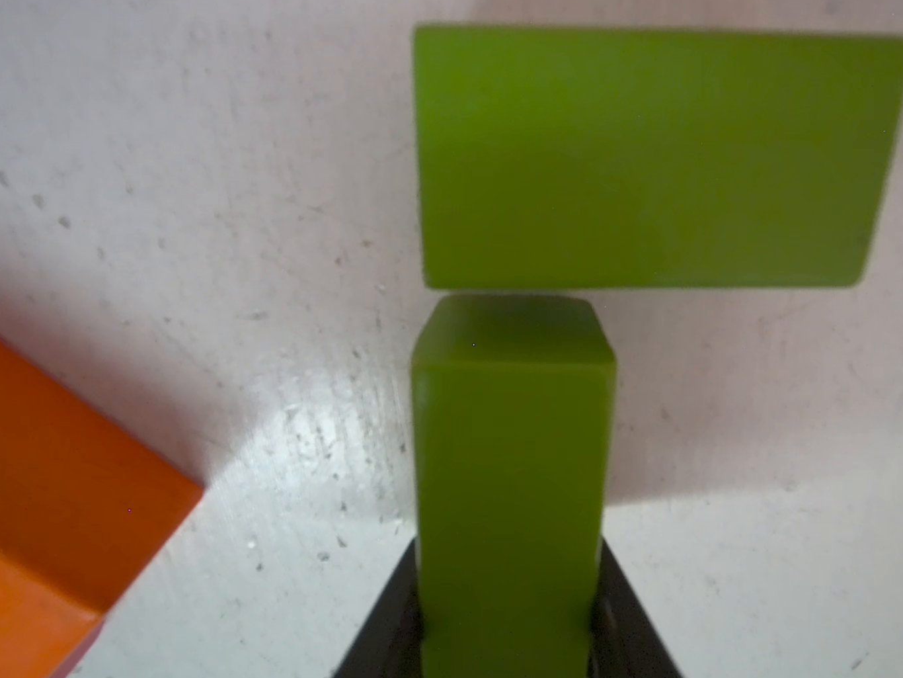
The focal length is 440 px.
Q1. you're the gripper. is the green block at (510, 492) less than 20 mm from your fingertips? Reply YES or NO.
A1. NO

